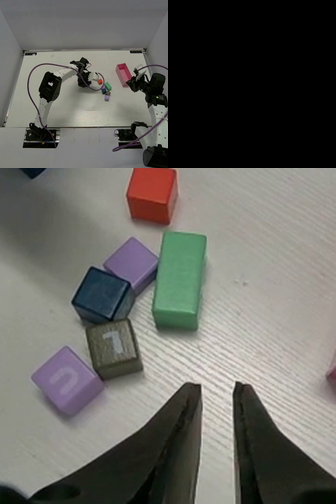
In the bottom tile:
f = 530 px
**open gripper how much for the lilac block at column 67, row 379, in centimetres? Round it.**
Roughly 3 cm

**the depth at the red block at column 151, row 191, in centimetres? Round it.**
Roughly 37 cm

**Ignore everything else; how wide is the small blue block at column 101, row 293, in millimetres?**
Roughly 35 mm

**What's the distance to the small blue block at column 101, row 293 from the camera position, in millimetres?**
Roughly 345 mm

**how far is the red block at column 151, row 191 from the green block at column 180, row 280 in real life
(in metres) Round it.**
Roughly 0.07 m

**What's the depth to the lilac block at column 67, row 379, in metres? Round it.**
Roughly 0.33 m

